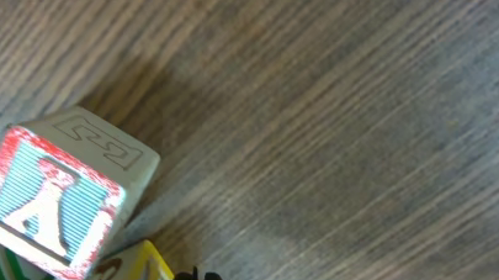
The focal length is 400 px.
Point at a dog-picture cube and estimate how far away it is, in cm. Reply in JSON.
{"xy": [72, 169], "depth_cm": 8.7}
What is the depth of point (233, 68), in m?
0.11
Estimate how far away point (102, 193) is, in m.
0.09
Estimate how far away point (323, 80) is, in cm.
10.4
